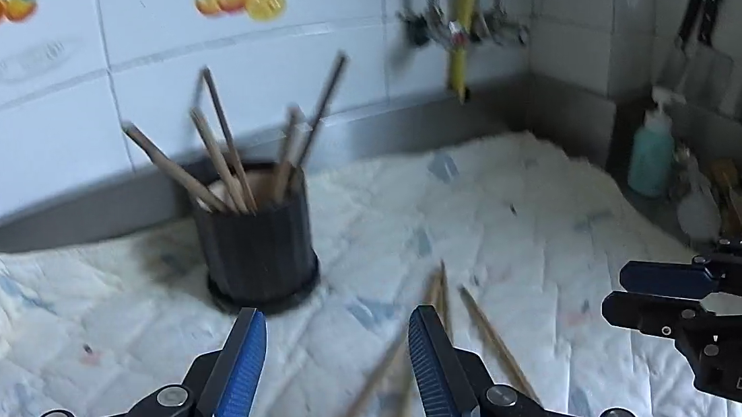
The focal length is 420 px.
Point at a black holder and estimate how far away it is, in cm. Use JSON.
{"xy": [259, 258], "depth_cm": 34.2}
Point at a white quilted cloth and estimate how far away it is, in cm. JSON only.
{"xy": [94, 325], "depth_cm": 35.3}
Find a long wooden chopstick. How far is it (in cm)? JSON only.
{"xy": [176, 173], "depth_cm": 25.1}
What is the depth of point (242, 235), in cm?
32.8
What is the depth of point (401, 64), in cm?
53.0
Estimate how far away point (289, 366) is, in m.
0.313
